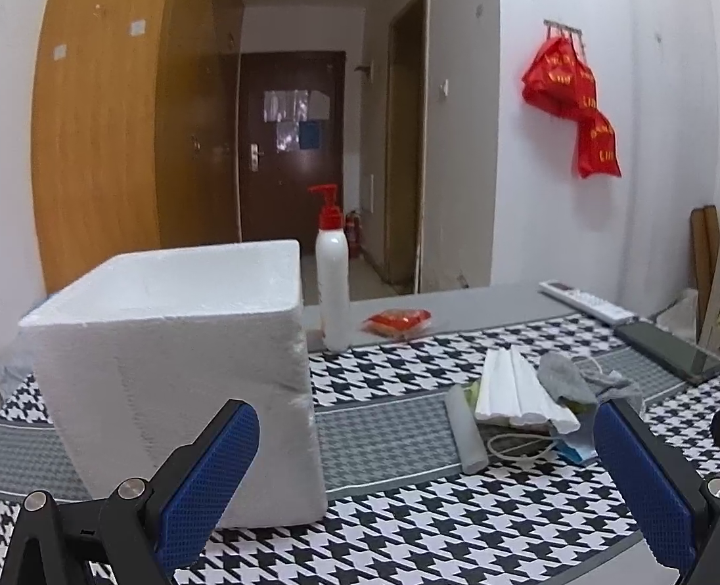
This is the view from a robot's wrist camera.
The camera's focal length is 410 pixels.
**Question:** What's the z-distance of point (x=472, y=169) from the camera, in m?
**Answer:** about 1.61 metres

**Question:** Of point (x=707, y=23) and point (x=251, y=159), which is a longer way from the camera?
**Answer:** point (x=251, y=159)

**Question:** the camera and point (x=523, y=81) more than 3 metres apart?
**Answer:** no

